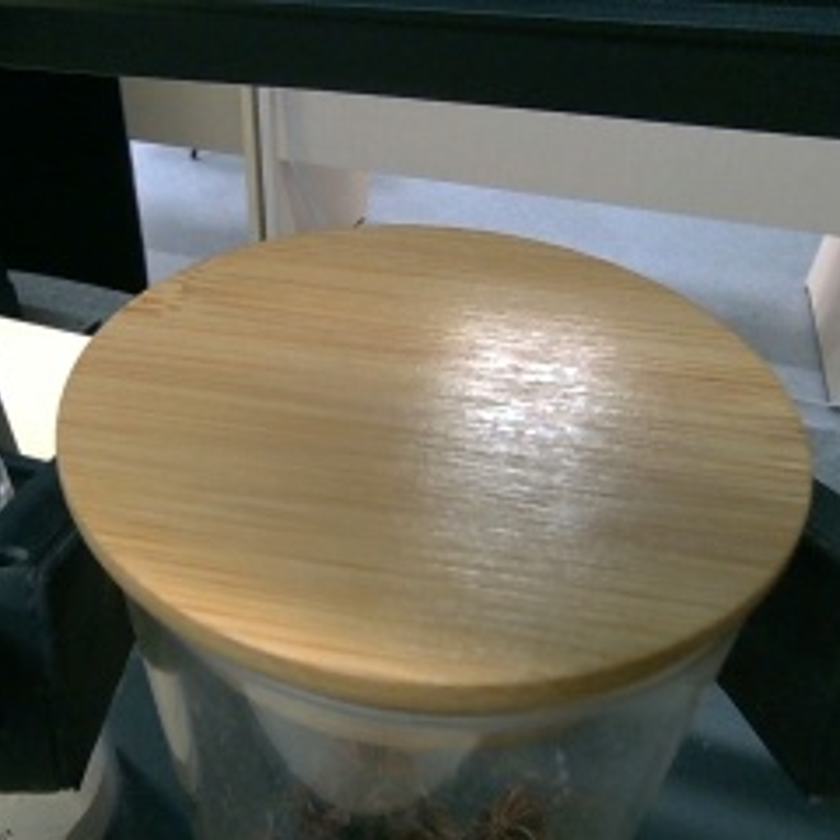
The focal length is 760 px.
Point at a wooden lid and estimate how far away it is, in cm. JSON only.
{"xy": [435, 456], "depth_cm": 5.6}
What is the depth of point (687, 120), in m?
0.145
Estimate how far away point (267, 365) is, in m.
0.064
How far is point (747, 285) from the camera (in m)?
1.835
